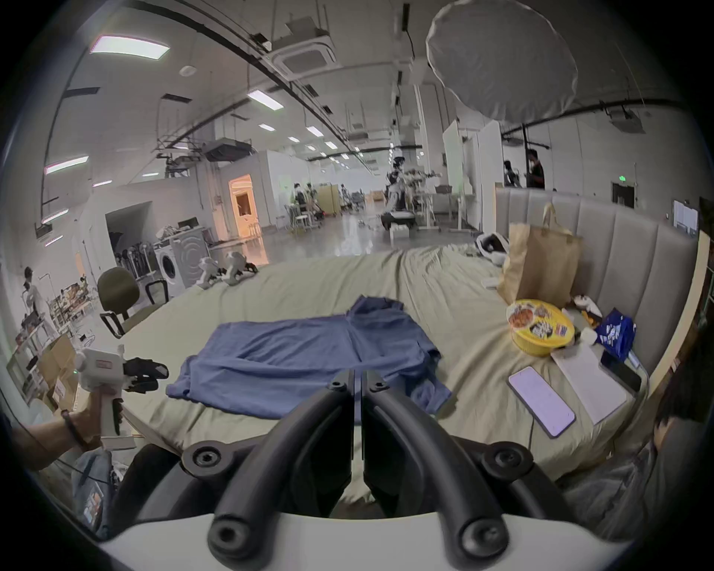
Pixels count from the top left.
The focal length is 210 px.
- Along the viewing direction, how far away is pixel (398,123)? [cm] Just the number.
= 571.7
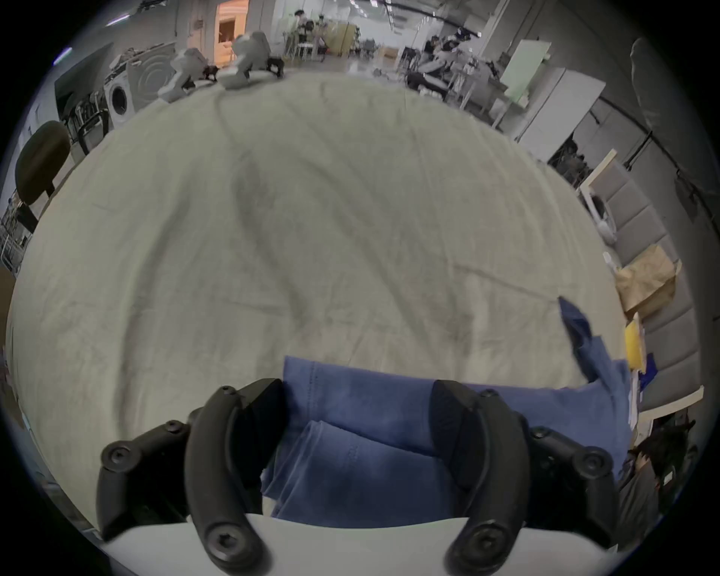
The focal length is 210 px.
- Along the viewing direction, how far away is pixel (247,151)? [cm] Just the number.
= 16.7
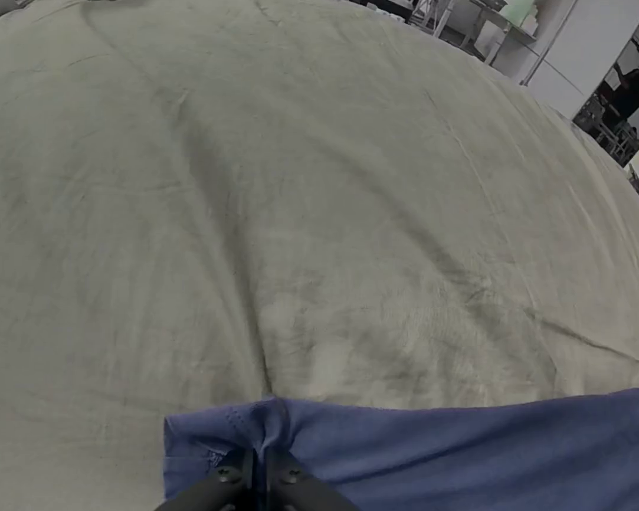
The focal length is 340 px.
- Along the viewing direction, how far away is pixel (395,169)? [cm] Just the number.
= 18.8
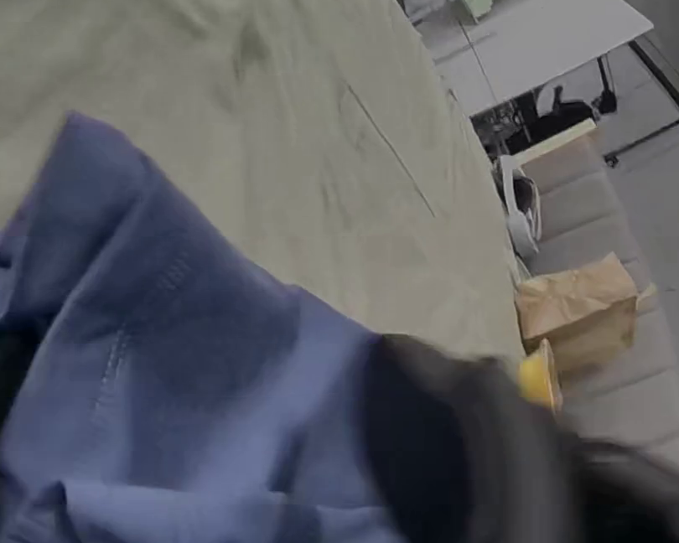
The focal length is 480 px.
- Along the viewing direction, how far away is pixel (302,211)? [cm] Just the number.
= 24.3
